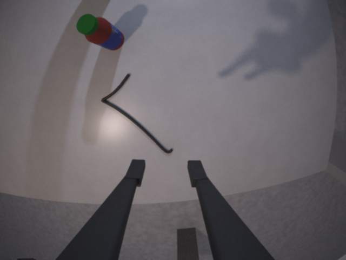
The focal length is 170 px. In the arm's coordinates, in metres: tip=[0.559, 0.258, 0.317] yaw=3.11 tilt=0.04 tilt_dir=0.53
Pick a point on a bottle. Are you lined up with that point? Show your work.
Bottle: pixel (100, 32)
Where the gripper would land: (170, 112)
Offset right in the picture ≈ -0.105 m
Offset up in the picture ≈ 0.141 m
Picture right, in the arm's axes = (cos(yaw), sin(yaw)) = (cos(3.11), sin(3.11)) = (-1.000, 0.032)
Picture up, in the arm's axes = (-sin(yaw), cos(yaw)) = (-0.032, -1.000)
Move = offset right * picture right + offset up * picture up = -0.105 * (-1.000, 0.032) + 0.141 * (-0.032, -1.000) = (0.100, -0.144) m
Target = tip + move = (0.559, 0.258) + (0.100, -0.144) = (0.659, 0.114) m
Distance to move = sqrt(0.100^2 + (-0.144)^2) = 0.175 m
Lined up (within 0.02 m)? 0.175 >= 0.02, so no
